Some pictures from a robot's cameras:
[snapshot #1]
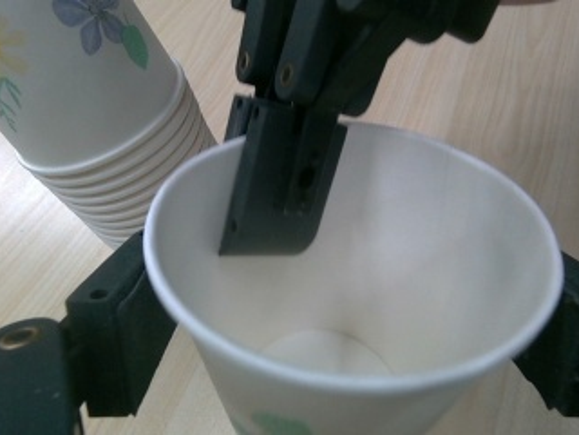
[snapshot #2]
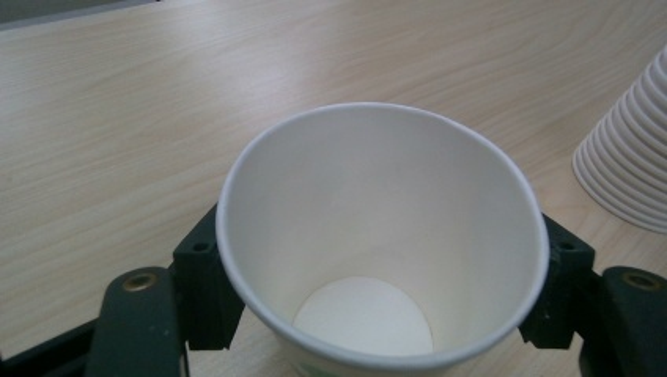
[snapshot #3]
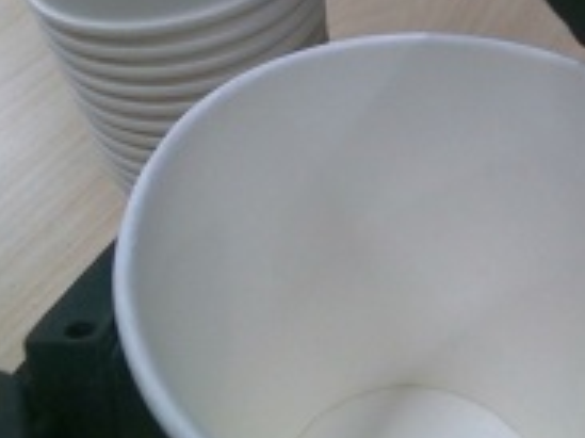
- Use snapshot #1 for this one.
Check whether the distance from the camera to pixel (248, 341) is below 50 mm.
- no
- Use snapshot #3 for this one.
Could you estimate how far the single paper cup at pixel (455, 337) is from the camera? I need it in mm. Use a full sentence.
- Relative to the camera, the single paper cup at pixel (455, 337) sits at a depth of 116 mm.
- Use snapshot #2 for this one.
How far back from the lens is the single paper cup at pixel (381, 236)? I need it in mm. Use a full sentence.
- The single paper cup at pixel (381, 236) has a depth from the camera of 112 mm.
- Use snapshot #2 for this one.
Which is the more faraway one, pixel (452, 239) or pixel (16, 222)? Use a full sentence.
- Given pixel (452, 239) and pixel (16, 222), the farther one from the lens is pixel (16, 222).
